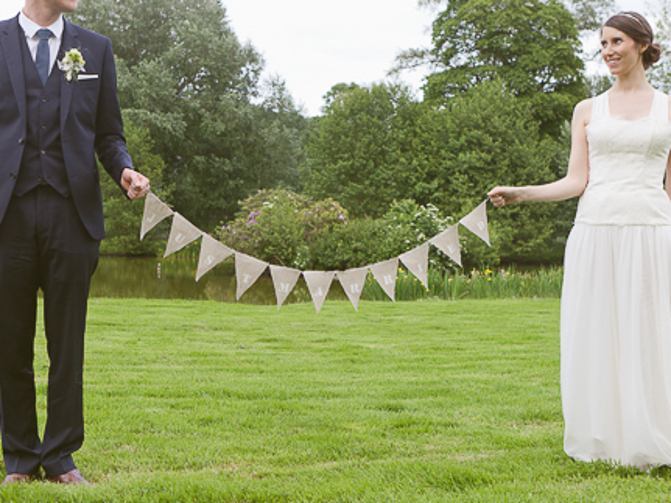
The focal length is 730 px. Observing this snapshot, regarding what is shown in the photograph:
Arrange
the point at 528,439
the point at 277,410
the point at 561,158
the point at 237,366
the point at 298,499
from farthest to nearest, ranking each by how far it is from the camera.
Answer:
the point at 561,158 > the point at 237,366 > the point at 277,410 > the point at 528,439 > the point at 298,499

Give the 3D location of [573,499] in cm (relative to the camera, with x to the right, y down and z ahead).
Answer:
(105, 109, 325)

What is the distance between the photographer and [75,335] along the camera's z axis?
3498mm

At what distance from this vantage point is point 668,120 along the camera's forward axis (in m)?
3.92

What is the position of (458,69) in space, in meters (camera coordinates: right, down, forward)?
(5.65, -8.37, 33.36)

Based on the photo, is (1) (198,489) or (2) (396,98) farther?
(2) (396,98)

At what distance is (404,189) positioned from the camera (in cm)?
2966

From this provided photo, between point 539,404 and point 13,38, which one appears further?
point 539,404

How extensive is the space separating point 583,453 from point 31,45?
347 centimetres

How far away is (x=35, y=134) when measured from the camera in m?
3.32

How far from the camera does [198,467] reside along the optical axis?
3.86 metres

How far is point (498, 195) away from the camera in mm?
4245

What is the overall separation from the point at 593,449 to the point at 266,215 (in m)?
18.2

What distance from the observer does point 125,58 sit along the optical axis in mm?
32501

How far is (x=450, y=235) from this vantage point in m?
5.35

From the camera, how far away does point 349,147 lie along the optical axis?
2943cm

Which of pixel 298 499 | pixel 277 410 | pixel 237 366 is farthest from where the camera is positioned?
pixel 237 366

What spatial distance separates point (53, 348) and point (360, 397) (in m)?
2.76

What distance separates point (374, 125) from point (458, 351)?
2211cm

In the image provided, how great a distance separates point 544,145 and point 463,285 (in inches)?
571

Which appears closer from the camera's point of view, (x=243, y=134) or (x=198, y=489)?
(x=198, y=489)

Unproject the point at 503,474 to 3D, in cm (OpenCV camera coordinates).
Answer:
(84, 111, 368)

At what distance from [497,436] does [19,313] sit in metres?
2.81
